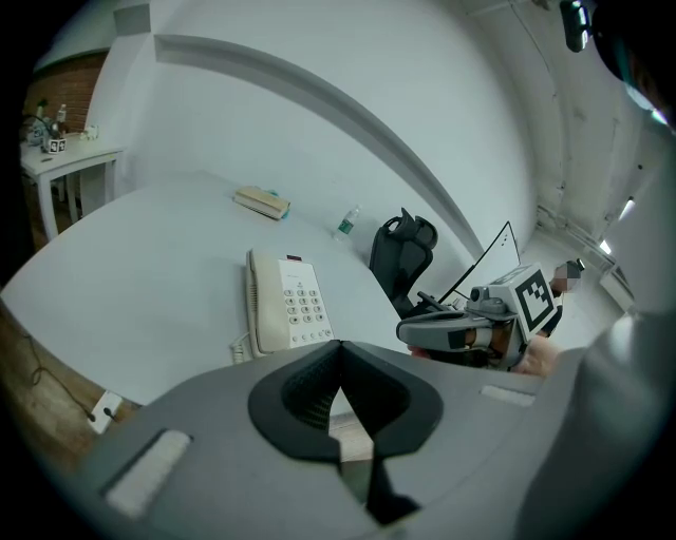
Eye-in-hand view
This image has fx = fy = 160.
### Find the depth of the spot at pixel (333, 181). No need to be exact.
Approximately 40 inches

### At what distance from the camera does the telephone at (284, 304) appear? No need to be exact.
Approximately 10 inches

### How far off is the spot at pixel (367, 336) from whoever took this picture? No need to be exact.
Approximately 16 inches

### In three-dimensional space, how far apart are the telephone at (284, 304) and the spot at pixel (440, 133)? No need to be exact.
Approximately 59 inches

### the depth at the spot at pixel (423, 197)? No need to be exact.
Approximately 49 inches

